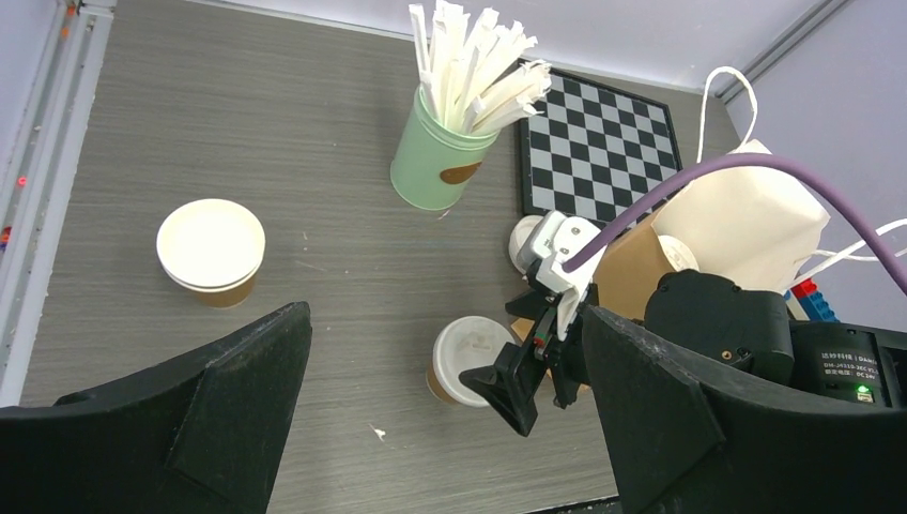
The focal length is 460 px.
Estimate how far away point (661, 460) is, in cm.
9.5
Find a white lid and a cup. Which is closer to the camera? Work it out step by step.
White lid: at (212, 232), depth: about 42.0 cm
Cup: at (439, 155), depth: about 53.4 cm
Compare the depths: 42.0 < 53.4
Answer: white lid
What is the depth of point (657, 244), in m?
0.387
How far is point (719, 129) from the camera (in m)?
0.951
